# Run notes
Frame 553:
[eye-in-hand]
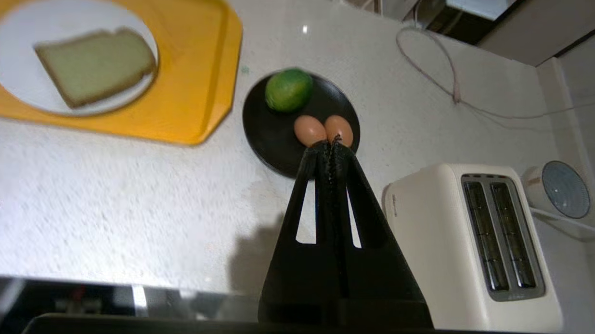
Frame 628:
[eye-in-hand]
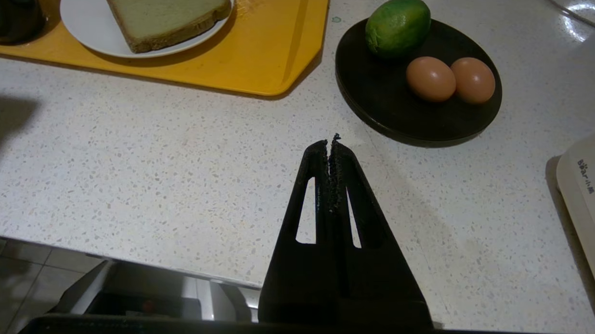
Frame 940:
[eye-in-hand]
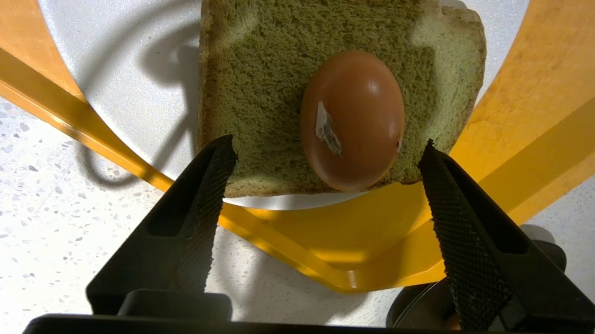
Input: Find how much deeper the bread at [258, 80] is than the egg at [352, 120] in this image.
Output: Roughly 0.9 in.
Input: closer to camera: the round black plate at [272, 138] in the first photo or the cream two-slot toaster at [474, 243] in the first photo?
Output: The cream two-slot toaster.
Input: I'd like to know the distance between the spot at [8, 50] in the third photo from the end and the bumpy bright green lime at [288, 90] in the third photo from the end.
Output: Roughly 14.9 in.
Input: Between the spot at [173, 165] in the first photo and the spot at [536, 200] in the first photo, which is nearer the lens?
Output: The spot at [173, 165] in the first photo.
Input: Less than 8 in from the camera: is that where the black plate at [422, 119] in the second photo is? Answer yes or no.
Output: No.
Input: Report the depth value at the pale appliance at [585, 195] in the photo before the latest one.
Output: Roughly 11.2 in.
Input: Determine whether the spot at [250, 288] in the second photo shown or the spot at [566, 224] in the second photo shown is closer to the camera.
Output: The spot at [250, 288] in the second photo shown.
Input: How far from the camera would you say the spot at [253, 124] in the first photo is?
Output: Roughly 19.2 in.
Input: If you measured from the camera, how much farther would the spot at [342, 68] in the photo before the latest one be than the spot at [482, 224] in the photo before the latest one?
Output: Roughly 2.3 in.
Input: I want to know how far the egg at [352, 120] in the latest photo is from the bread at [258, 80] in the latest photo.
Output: Roughly 1.8 in.
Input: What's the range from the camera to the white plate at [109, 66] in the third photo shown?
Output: Roughly 4.8 in.
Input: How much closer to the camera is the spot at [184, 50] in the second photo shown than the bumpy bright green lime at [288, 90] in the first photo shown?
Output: 3.7 in.
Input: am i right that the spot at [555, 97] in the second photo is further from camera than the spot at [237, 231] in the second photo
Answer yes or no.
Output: Yes.
